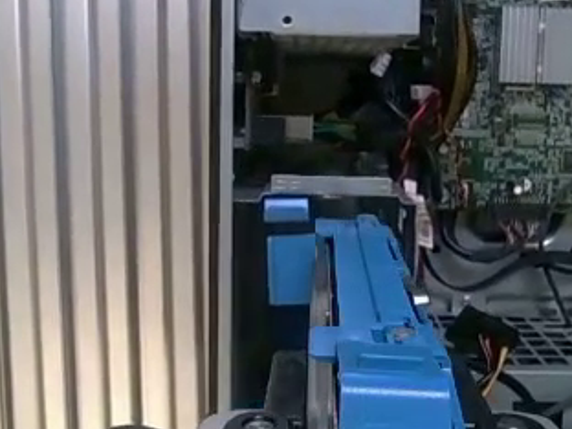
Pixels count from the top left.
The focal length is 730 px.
Operator: Is the spot at (30, 286) at less than 40 in from the camera?
Robot: yes
Operator: Is the spot at (547, 231) at less than 9 in from the camera?
Robot: no
Operator: Is the spot at (363, 132) at less than 31 in from the camera?
Robot: yes
